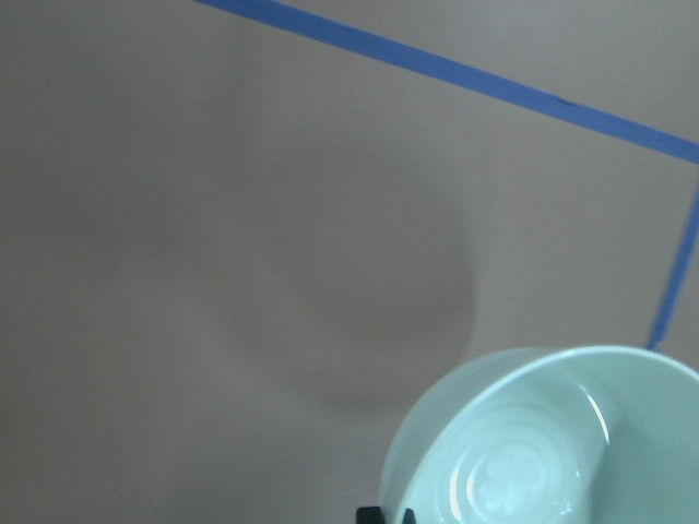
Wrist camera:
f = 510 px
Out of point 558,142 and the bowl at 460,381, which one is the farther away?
point 558,142
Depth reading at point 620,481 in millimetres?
200
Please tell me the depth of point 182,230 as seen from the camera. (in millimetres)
225
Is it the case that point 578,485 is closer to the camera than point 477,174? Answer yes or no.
yes
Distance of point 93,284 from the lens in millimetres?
222
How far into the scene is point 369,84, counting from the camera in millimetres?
229
